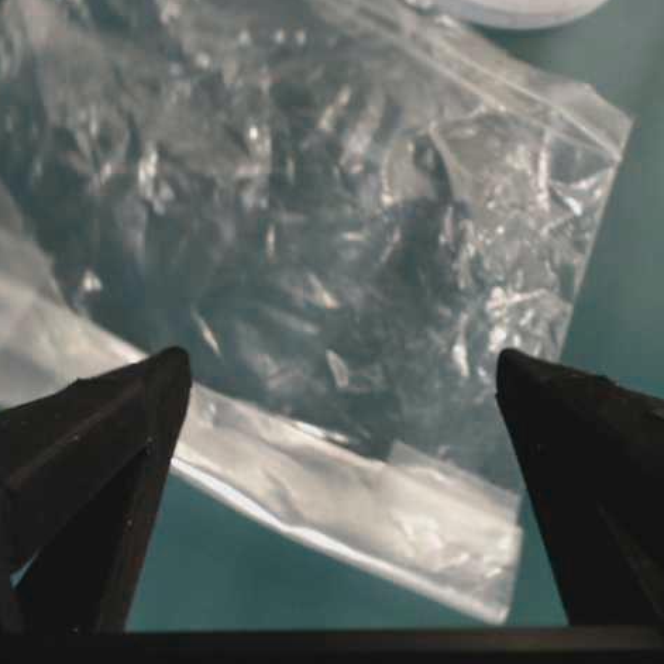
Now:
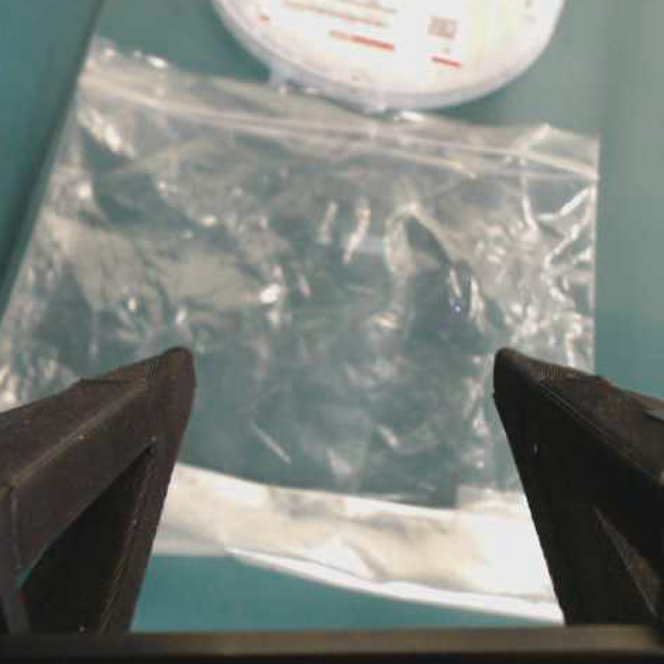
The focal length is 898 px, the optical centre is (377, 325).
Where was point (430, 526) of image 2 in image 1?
[355, 475]
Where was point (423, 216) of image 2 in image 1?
[436, 139]
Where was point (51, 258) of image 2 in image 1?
[12, 42]
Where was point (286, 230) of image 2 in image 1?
[287, 103]
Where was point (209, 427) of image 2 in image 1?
[145, 298]
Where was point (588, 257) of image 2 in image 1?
[586, 239]
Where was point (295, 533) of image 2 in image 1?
[210, 443]
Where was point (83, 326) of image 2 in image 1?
[31, 136]
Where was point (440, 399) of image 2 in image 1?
[400, 343]
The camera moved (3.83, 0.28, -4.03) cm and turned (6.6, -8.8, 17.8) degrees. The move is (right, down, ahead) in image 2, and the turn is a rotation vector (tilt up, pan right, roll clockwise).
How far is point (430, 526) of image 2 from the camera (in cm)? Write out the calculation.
Match in image 1: (355, 475)
Lens distortion: small
With the camera's turn undone = (355, 475) rotated by (-6.6, 8.8, -17.8) degrees = (558, 563)
Shift in x = 558 - 430 = 128 px
Pixels from centre = 558 - 377 = 181 px
Depth = (focal length · move right - pixels from centre · move ahead) / shift = (898 · 3.83 - 181 · (-4.03)) / 128 = (3439.34 - (-729.43)) / 128 = 4168.77 / 128 = 32.6 cm
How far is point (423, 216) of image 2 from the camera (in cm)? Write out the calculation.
Match in image 1: (436, 139)
Lens distortion: small
With the camera's turn undone = (436, 139) rotated by (-6.6, 8.8, -17.8) degrees = (528, 211)
Shift in x = 528 - 423 = 105 px
Pixels from centre = 528 - 377 = 151 px
Depth = (focal length · move right - pixels from centre · move ahead) / shift = (898 · 3.83 - 151 · (-4.03)) / 105 = (3439.34 - (-608.53)) / 105 = 4047.87 / 105 = 38.6 cm
